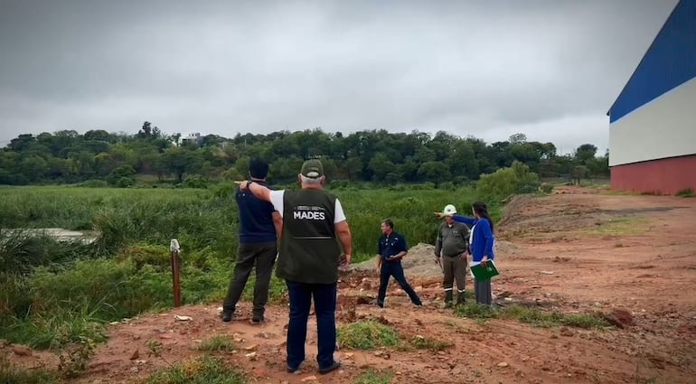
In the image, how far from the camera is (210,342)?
5.41 meters

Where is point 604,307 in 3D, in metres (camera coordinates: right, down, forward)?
(3.94, 1.78, 8.76)

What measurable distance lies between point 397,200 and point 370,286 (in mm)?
20684

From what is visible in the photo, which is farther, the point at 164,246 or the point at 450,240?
the point at 164,246

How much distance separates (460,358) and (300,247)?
199 cm

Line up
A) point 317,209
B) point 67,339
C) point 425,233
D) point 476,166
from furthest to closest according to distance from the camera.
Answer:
point 476,166
point 425,233
point 67,339
point 317,209

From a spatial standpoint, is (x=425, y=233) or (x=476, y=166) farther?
(x=476, y=166)

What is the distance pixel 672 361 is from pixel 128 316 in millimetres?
7155

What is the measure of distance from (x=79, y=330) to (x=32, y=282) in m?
4.04

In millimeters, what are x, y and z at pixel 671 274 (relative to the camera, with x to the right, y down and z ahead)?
(6445, 1641, 11375)

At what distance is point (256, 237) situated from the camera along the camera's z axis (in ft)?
20.2

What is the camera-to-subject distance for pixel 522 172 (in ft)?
166

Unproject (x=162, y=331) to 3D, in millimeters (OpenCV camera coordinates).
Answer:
(-1949, 1461, 5984)

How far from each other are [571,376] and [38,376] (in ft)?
15.2

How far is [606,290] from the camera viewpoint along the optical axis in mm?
10180

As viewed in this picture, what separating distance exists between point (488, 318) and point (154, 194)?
2800 cm

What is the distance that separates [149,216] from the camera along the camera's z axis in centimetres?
1664

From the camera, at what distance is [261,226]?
614cm

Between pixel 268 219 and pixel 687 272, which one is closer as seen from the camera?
pixel 268 219

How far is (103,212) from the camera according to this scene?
15.3m

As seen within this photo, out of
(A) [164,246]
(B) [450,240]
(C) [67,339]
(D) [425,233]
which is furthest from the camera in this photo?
(D) [425,233]

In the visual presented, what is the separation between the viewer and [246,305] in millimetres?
7355

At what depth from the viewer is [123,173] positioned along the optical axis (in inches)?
2394
